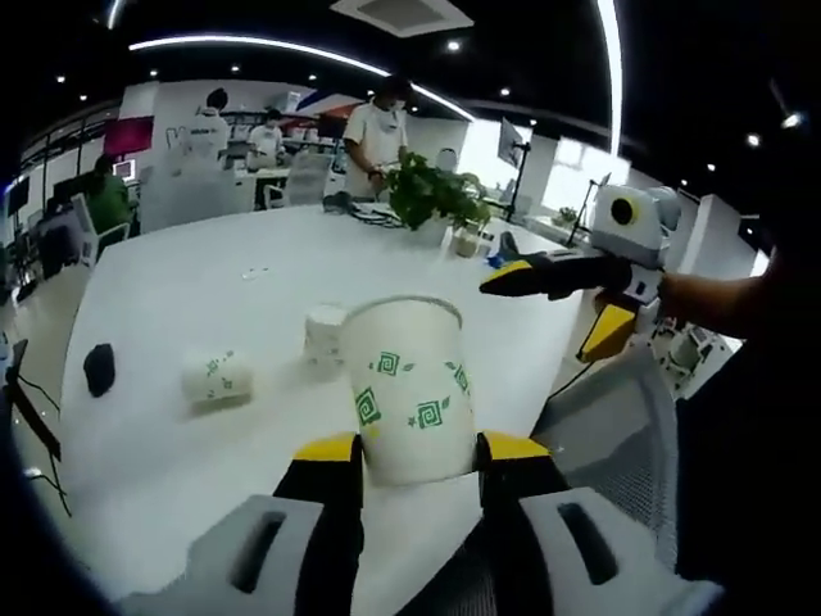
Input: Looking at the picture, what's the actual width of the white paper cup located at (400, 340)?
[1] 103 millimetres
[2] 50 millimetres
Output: 2
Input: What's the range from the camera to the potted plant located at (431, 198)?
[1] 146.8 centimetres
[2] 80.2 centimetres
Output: 2
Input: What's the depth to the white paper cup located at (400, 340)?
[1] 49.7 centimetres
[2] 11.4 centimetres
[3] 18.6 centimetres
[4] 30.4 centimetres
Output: 2
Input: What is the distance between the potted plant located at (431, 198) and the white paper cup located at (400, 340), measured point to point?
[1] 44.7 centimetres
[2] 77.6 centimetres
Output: 2
